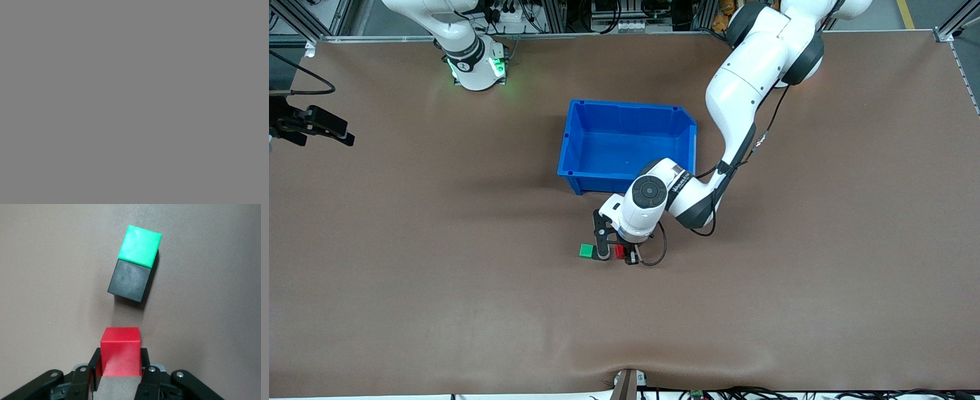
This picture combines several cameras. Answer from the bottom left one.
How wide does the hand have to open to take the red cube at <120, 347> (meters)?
Something like 0.035 meters.
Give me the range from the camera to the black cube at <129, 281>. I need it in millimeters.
Approximately 163 millimeters.
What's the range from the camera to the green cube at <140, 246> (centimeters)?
It's roughly 16.2 centimeters from the lens.
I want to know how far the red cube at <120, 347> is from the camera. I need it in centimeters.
It's about 13.6 centimeters away.
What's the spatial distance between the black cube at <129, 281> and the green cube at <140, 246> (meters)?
The distance is about 0.038 meters.
